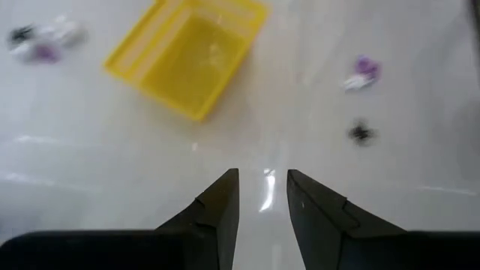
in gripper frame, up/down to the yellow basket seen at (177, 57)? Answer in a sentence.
According to the wrist camera, the yellow basket sits relative to the claw's center line at 0.046 m up.

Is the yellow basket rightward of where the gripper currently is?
no

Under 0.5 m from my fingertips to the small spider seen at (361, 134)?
yes

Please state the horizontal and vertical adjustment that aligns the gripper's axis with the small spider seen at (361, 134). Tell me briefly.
You'd move 0.130 m right and 0.039 m down.

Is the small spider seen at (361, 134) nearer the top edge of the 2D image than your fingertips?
Yes.

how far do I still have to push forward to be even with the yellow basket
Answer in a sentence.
To be level with the yellow basket, the gripper must still advance 0.219 m.

